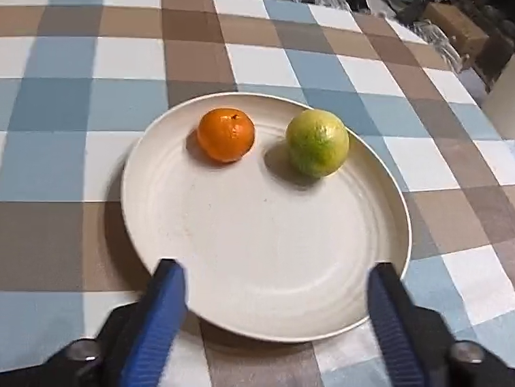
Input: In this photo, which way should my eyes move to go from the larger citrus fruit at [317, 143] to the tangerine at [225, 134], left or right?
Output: Left.
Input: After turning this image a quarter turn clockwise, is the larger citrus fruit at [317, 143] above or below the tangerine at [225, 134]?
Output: Below.
